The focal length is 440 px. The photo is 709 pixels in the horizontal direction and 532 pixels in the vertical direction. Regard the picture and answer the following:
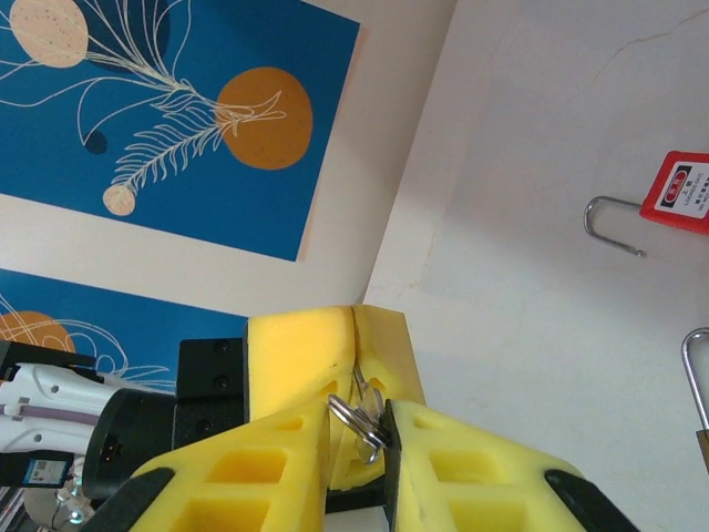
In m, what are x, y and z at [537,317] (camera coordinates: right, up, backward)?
(0.145, -0.040, -0.338)

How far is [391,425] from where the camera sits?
0.259ft

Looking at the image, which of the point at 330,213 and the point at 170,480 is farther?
the point at 330,213

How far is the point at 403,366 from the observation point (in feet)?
0.396

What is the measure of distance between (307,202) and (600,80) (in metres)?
0.507

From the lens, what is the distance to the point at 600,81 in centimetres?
32.9

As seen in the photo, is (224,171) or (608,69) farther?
(224,171)

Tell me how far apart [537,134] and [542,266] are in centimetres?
12.8

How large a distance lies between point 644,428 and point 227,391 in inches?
8.80

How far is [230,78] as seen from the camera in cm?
68.4

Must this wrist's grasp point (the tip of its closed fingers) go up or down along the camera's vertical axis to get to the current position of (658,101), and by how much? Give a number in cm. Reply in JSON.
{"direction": "up", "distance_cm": 13.9}

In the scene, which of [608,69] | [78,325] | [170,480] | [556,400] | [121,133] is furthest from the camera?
[78,325]

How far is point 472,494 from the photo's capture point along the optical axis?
0.192 feet

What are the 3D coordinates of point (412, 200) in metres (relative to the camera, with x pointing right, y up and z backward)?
(0.091, 0.099, -0.657)

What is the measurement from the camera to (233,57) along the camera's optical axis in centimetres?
67.6

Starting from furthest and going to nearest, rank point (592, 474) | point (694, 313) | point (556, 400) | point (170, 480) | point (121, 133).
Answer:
point (121, 133)
point (556, 400)
point (592, 474)
point (694, 313)
point (170, 480)

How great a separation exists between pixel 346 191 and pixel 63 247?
479 mm

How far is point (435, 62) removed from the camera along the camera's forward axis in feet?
2.387

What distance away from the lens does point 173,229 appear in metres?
0.733

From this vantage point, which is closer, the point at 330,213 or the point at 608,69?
the point at 608,69

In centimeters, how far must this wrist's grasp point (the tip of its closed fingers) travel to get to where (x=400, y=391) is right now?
2.3

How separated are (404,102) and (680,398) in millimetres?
626

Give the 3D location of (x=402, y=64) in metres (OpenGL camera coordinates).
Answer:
(0.084, 0.334, -0.721)

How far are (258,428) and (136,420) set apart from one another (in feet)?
0.570

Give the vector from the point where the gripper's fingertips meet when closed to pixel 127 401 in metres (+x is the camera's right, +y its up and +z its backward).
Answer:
(-0.117, -0.037, -0.130)

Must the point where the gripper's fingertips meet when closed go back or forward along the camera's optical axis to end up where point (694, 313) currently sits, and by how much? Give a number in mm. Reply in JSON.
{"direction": "forward", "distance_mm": 132}

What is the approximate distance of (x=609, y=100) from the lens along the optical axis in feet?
1.038
